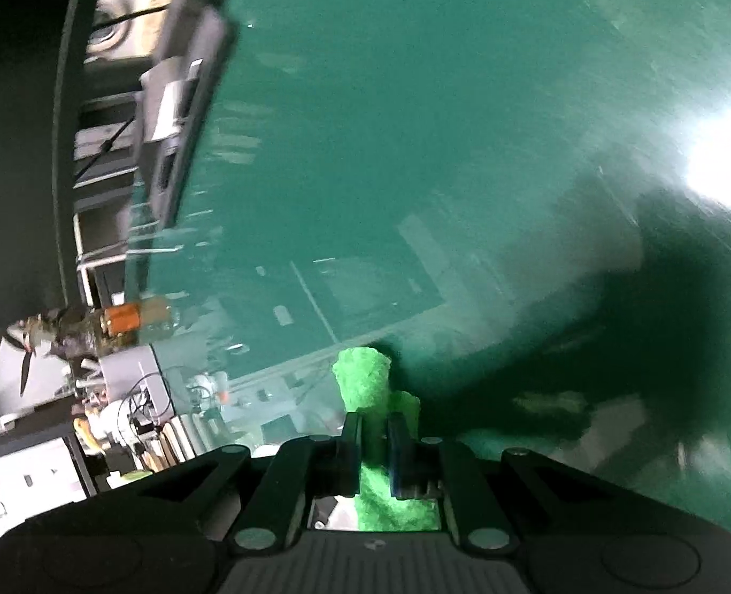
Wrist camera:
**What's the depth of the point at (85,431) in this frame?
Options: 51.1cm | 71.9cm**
51.1cm

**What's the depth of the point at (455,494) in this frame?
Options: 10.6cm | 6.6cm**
6.6cm

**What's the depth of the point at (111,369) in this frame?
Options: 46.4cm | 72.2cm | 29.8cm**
46.4cm

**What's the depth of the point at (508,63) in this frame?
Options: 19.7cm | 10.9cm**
10.9cm

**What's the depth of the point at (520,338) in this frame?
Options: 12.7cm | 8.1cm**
12.7cm

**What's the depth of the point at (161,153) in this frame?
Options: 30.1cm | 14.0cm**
30.1cm

